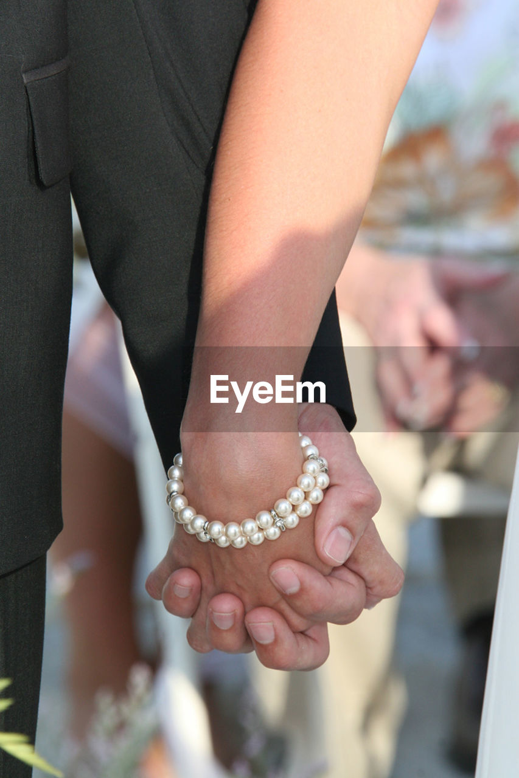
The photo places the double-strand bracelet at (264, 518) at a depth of 53 cm.
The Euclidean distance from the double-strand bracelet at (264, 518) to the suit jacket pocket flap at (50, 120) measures 20 cm.
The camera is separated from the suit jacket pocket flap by 52 cm.
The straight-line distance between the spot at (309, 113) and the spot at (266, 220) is 5 cm.
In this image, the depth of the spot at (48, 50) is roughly 51 cm.
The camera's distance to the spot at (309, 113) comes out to 53 cm.
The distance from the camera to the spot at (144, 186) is 56 cm.
